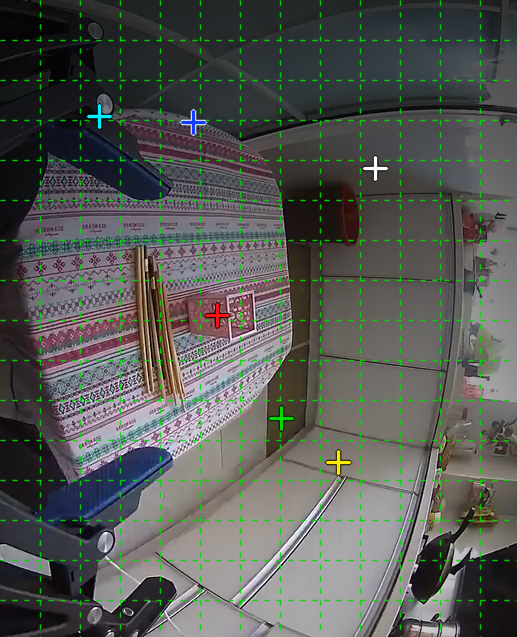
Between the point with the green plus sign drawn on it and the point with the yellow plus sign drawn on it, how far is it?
approx. 0.360 m
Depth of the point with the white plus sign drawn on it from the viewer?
approx. 0.945 m
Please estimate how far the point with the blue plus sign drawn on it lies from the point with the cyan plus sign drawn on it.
approx. 0.488 m
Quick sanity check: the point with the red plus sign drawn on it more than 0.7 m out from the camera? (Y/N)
N
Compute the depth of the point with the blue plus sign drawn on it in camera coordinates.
approx. 0.451 m
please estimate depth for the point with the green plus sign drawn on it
approx. 1.433 m
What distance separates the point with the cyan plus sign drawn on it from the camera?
approx. 0.065 m
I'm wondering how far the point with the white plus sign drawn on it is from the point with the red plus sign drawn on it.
approx. 0.849 m
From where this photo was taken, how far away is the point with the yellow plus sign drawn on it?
approx. 1.222 m
